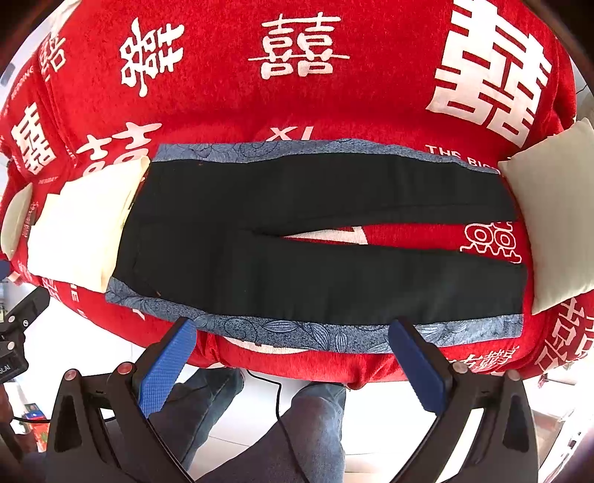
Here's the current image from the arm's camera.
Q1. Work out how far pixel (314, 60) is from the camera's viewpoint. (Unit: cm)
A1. 29.3 cm.

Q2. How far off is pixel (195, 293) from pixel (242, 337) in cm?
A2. 9.9 cm.

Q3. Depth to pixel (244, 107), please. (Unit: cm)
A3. 40.9 cm.

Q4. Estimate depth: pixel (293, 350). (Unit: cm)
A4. 32.2 cm.

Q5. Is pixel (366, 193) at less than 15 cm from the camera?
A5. No.

